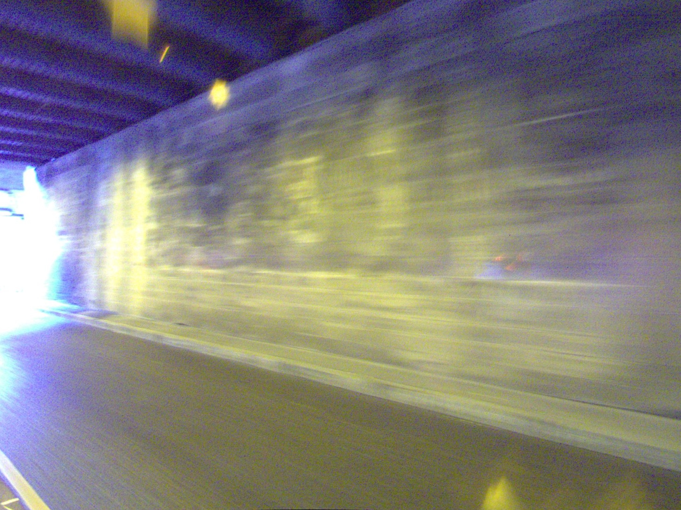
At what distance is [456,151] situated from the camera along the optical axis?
15.5ft

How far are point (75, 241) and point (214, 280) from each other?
22.5 ft

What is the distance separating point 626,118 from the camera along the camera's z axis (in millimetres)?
3812

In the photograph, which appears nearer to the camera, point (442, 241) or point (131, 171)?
point (442, 241)

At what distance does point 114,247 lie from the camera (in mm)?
9981

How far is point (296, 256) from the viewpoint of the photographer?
6.14 m

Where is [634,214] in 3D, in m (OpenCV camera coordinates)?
(2.45, -0.33, 3.73)

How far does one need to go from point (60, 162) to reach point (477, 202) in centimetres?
1314

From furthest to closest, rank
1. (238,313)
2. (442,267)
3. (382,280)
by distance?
(238,313)
(382,280)
(442,267)

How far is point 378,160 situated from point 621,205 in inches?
101

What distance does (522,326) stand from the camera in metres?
4.22

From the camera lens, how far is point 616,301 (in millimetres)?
3770

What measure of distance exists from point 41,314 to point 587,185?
43.1 feet

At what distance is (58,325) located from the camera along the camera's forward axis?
991cm

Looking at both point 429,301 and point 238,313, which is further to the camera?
point 238,313

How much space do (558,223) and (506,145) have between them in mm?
931

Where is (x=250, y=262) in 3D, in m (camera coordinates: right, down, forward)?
(-1.46, 0.12, 6.80)

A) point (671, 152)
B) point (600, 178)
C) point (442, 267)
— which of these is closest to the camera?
point (671, 152)

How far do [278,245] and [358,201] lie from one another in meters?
1.54

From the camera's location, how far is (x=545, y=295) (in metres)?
4.09

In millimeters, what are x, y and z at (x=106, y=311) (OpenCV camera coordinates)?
(-5757, 1343, 10073)

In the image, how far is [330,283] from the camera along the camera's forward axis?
18.7ft

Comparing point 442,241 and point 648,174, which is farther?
point 442,241
